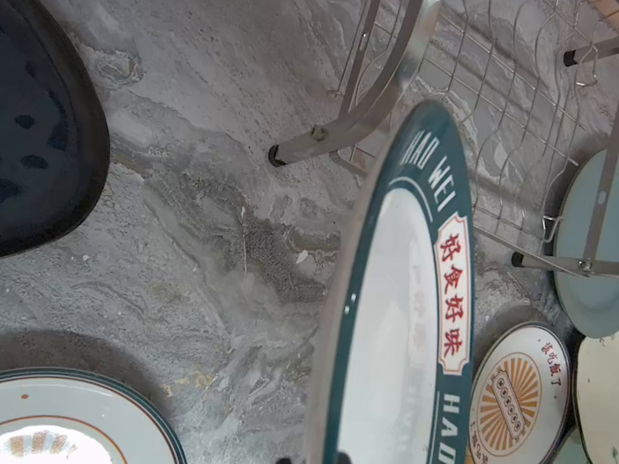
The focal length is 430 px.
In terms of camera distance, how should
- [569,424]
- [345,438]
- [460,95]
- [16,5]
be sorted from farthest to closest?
1. [569,424]
2. [460,95]
3. [16,5]
4. [345,438]

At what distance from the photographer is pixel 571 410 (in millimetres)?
530

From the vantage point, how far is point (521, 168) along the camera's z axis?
0.477 meters

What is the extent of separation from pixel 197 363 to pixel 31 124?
18.5 cm

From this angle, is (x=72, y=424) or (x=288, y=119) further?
(x=288, y=119)

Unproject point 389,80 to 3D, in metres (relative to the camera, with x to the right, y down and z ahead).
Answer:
(0.040, -0.071, 0.215)

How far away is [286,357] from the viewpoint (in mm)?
357

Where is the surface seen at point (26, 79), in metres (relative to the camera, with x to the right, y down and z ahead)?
(-0.167, -0.084, 0.255)

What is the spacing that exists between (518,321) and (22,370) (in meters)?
0.475

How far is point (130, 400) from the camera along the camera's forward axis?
28.3 cm

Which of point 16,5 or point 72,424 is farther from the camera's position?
point 72,424

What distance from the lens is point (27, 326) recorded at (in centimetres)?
27.3

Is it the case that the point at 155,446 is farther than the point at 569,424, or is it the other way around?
the point at 569,424

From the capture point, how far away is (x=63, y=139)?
26.4 cm

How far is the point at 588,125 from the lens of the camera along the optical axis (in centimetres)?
52.9

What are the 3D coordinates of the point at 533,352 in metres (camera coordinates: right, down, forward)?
(0.263, 0.133, 0.499)

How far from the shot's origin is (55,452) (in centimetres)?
27.9

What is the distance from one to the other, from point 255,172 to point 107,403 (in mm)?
181

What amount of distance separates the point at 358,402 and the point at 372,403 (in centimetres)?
1.1

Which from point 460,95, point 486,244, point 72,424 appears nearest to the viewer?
point 72,424

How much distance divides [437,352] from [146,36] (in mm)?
263

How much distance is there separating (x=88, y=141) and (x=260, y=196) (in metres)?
0.123

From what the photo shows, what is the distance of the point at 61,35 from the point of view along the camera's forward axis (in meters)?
0.255
